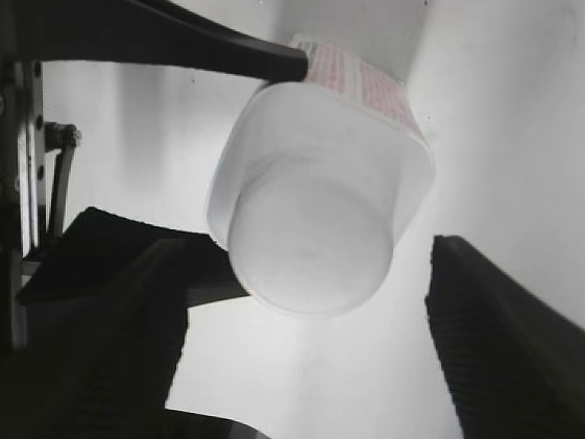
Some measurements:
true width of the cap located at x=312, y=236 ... 1.5 in
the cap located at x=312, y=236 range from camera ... 4.6 in
